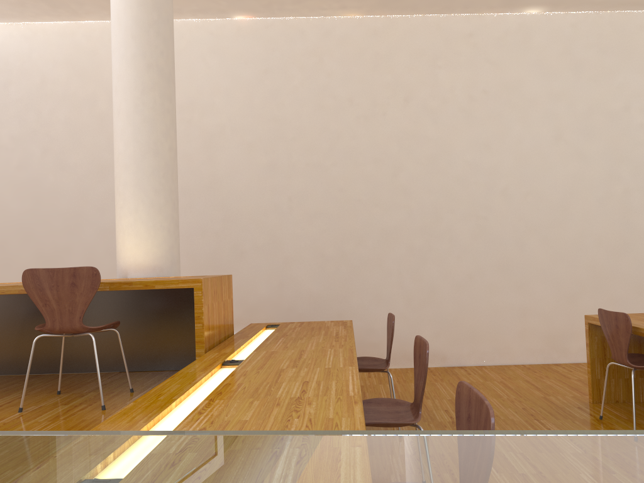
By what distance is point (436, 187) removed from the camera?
540 centimetres

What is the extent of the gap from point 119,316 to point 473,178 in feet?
11.4

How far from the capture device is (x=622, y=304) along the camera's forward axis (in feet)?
17.3

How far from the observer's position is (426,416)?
369cm

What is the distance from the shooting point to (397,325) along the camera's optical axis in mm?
5364

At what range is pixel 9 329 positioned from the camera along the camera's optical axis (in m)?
3.68

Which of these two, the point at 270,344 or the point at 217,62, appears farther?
the point at 217,62

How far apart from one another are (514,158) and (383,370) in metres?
2.96

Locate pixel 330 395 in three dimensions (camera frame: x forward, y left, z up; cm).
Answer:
(184, -3, -51)

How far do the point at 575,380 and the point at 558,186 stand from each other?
186 cm

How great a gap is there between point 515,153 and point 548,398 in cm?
241

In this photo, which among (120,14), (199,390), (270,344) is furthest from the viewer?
(120,14)

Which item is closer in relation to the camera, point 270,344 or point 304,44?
point 270,344

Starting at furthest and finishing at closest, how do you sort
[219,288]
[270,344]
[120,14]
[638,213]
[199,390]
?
1. [638,213]
2. [120,14]
3. [219,288]
4. [270,344]
5. [199,390]

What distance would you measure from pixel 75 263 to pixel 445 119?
390cm

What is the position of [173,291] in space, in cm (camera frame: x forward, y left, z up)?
(364, 97, -33)

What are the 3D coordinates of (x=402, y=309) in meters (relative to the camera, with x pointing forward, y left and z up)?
(5.37, -0.78, -0.66)

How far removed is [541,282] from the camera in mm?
5322

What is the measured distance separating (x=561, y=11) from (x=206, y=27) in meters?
3.47

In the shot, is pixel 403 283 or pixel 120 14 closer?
pixel 120 14

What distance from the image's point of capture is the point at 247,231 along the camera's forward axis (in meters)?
5.45

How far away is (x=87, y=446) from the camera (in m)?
0.93

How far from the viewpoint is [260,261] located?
544 centimetres
